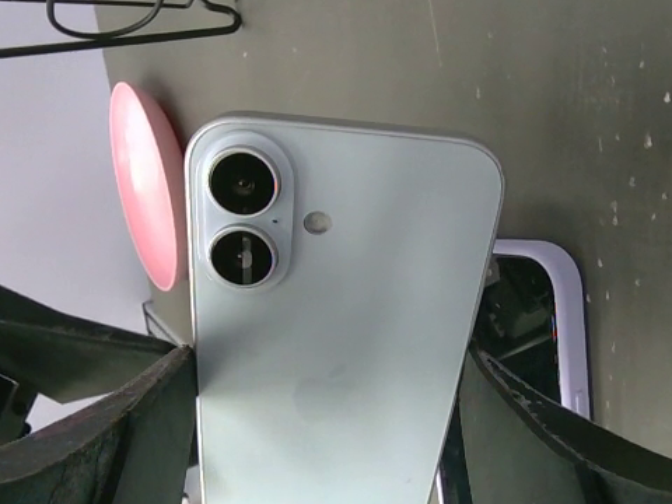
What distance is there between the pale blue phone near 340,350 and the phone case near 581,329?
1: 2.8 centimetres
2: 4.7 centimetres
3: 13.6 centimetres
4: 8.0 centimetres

4

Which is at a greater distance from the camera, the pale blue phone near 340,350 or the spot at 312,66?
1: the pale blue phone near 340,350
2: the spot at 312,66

2

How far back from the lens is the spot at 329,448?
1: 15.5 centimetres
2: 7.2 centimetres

1

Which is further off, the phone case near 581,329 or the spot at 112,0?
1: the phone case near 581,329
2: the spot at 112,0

2

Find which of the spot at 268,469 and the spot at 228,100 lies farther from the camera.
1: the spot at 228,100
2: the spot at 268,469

1

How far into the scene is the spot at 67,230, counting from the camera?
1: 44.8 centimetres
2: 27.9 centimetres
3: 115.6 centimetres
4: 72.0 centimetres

4

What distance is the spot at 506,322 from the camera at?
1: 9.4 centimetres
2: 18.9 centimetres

2

